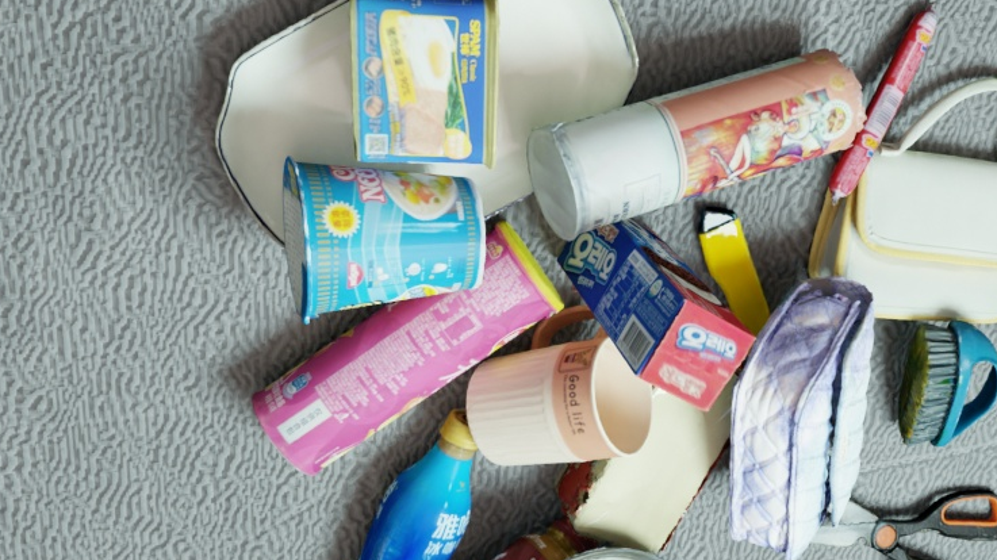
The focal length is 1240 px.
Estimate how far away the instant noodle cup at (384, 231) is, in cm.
75.8
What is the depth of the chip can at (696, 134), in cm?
80.1
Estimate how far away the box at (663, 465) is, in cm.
92.6
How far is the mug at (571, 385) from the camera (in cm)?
86.7
